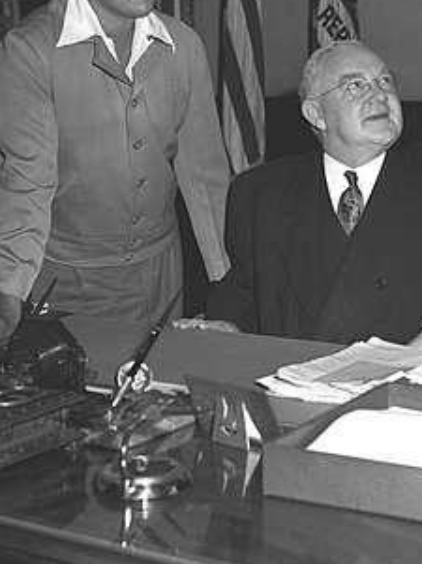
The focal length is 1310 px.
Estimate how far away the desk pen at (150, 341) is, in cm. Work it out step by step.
Edges: (177, 290), (114, 408)
Real size across the line of sight ≈ 19.7 cm
Size in the image = √((177 − 114)² + (408 − 290)²) = 134 px
Distance from the camera = focal length × real size ÷ size in the image = 1310 × 19.7 ÷ 134 = 192.6 cm
